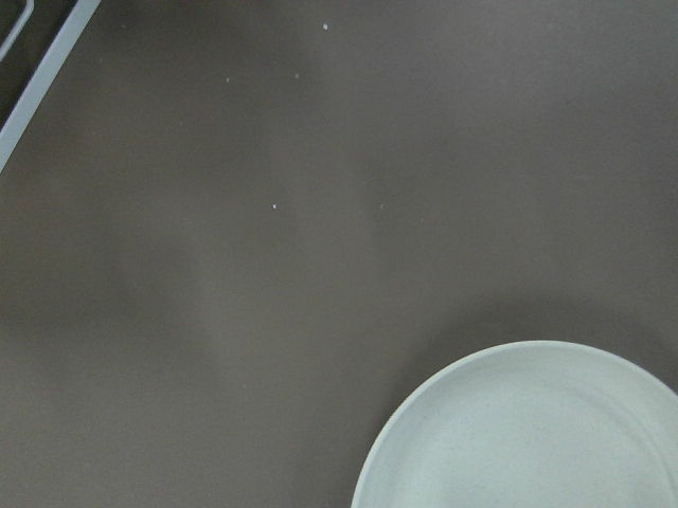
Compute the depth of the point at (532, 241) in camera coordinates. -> 9.8 inches
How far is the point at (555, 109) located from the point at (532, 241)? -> 2.7 inches
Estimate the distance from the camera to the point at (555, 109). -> 10.0 inches
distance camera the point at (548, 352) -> 9.4 inches
